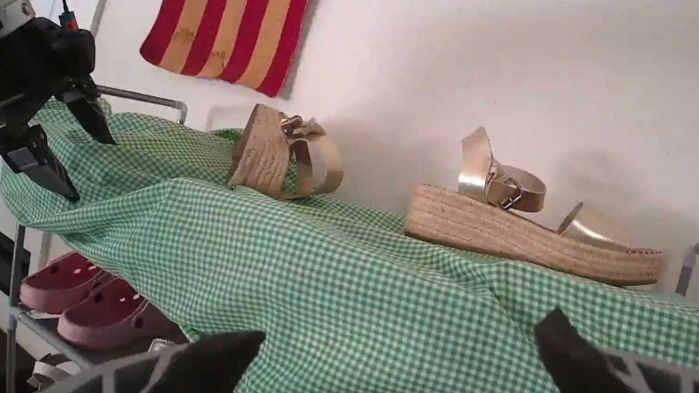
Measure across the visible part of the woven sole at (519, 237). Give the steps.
True size ~ 24.2 cm
Edges: (408, 207), (659, 275)
Apparent size = sqrt((659 - 408)**2 + (275 - 207)**2) = 260 px
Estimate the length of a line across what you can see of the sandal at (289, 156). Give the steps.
True size ~ 12.8 cm
Edges: (238, 143), (343, 170)
Apparent size = sqrt((343 - 238)**2 + (170 - 143)**2) = 108 px
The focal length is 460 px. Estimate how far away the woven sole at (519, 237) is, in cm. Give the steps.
Distance from the camera = focal length * true size / apparent size = 460 * 24.2 / 260 = 42.8 cm
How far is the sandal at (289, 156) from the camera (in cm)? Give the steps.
Distance from the camera = focal length * true size / apparent size = 460 * 12.8 / 108 = 54.5 cm
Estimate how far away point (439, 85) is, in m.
0.701
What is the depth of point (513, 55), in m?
0.663
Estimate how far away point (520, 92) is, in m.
0.659
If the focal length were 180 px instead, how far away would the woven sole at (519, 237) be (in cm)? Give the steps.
Distance from the camera = focal length * true size / apparent size = 180 * 24.2 / 260 = 16.8 cm
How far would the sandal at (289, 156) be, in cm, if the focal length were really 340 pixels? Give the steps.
Distance from the camera = focal length * true size / apparent size = 340 * 12.8 / 108 = 40.3 cm
